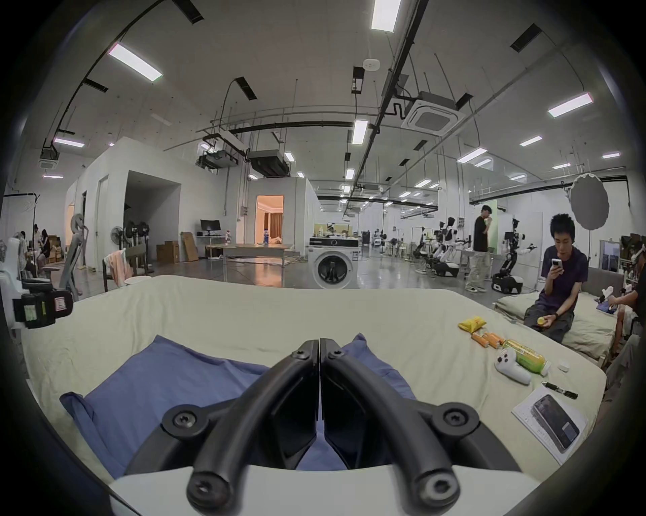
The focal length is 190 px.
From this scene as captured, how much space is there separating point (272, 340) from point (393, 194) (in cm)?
923.2

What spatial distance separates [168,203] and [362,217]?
7356 mm

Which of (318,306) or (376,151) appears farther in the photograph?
(376,151)

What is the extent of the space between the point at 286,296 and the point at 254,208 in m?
6.908

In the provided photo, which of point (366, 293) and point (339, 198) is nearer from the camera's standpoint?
point (366, 293)

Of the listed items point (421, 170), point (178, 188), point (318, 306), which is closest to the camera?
point (318, 306)

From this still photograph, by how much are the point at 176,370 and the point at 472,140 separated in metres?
9.413

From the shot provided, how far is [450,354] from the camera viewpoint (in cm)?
41.1

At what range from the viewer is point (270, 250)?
2052mm

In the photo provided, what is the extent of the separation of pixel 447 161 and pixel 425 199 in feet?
8.079

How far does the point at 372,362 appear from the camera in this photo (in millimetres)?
408

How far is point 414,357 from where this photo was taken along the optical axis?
424 millimetres

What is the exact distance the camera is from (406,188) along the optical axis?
8.064m

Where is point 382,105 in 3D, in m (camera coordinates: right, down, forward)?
(1.210, -3.107, 2.946)

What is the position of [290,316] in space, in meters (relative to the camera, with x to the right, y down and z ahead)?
(-0.121, 0.214, 0.679)

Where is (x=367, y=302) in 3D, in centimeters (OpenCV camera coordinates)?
(20.7, 20.4, 85.1)

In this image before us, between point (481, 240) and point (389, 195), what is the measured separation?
6129 millimetres

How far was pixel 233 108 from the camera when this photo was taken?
473.8 centimetres

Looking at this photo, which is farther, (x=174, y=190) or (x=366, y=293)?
(x=174, y=190)

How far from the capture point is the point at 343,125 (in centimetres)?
402.2

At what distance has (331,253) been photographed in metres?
2.182

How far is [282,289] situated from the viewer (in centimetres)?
100.4

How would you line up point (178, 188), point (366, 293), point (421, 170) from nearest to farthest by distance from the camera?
1. point (366, 293)
2. point (178, 188)
3. point (421, 170)
